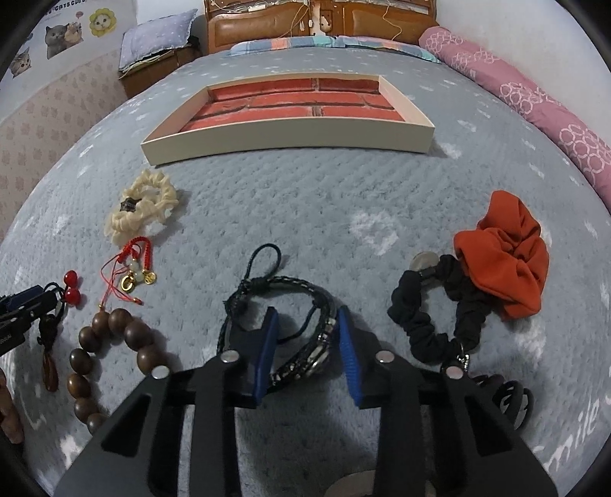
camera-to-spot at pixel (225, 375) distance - 6 cm
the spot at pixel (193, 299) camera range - 13 cm
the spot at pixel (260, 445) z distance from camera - 8 cm
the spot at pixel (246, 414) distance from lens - 9 cm
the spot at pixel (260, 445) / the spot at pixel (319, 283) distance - 10 cm
